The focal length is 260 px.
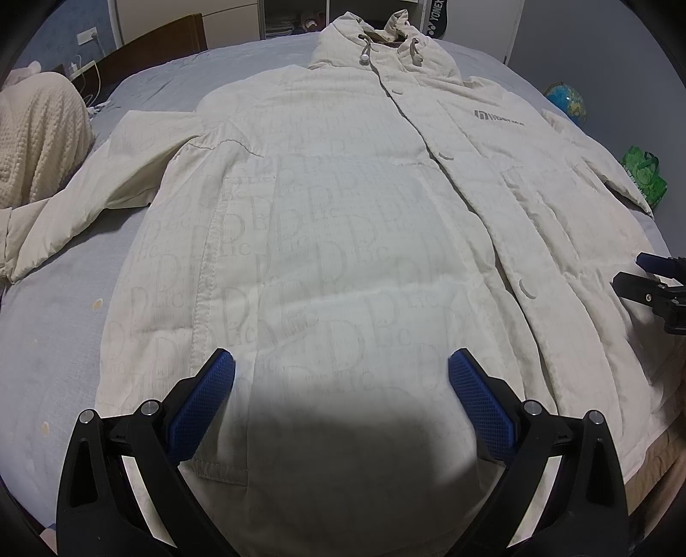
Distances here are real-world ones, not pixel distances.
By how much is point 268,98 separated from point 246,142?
103 mm

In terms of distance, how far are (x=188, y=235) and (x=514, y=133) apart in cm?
36.1

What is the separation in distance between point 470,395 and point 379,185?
13.5 cm

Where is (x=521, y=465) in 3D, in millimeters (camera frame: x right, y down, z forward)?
(43, 45, 40)

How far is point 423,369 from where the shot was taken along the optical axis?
9.7cm

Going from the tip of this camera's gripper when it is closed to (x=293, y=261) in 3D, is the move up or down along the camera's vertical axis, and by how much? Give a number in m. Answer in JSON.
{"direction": "up", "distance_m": 0.044}

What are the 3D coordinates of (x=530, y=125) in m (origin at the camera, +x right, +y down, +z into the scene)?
(0.273, -0.227, 0.260)

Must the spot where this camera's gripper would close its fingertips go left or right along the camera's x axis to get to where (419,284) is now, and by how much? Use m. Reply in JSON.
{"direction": "right", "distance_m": 0.037}

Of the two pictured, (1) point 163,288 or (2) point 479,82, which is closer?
(1) point 163,288

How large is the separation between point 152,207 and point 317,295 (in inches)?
5.39

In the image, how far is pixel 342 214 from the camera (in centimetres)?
14.3

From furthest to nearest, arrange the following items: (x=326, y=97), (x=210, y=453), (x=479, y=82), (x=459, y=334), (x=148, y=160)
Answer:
1. (x=479, y=82)
2. (x=326, y=97)
3. (x=148, y=160)
4. (x=459, y=334)
5. (x=210, y=453)

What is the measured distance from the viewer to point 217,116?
21.4 cm

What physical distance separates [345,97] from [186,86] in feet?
1.463

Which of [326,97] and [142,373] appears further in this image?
[326,97]

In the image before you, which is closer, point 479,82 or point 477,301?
point 477,301

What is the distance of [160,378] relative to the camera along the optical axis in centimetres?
8.9

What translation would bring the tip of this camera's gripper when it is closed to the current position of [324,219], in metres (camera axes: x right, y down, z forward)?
(-0.010, -0.068, 0.009)

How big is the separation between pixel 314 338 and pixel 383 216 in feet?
0.266

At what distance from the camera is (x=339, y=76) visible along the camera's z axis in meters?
0.272

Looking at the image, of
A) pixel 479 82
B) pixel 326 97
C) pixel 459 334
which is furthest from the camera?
pixel 479 82

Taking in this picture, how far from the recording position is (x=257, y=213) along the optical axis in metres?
0.140

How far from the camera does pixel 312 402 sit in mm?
88

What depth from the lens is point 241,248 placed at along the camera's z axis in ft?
0.411

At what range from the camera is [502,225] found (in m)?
0.154

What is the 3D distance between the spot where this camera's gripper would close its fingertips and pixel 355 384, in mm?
39

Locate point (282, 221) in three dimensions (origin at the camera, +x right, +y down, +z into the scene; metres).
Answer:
(-0.033, -0.032, 0.137)
